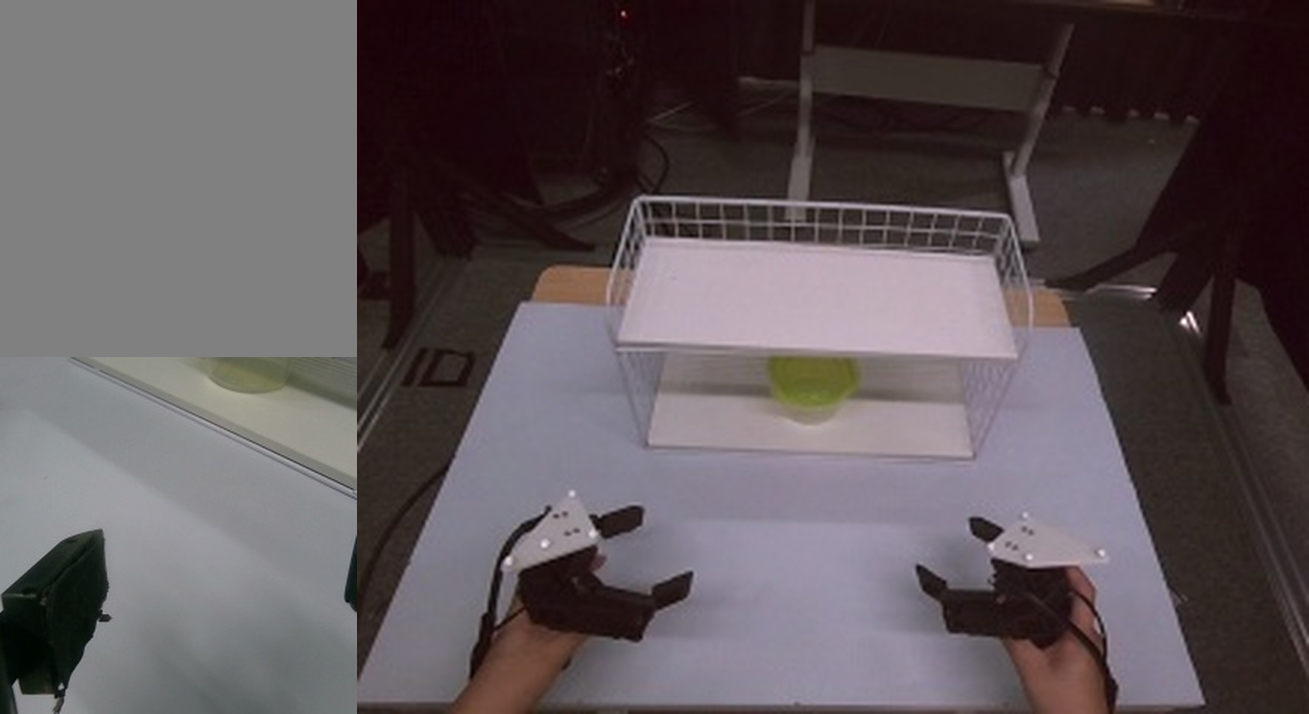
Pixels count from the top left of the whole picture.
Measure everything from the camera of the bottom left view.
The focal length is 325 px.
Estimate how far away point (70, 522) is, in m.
0.211
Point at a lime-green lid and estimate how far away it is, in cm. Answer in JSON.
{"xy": [250, 374], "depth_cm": 30.3}
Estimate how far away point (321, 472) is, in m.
0.227
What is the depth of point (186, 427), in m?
0.277
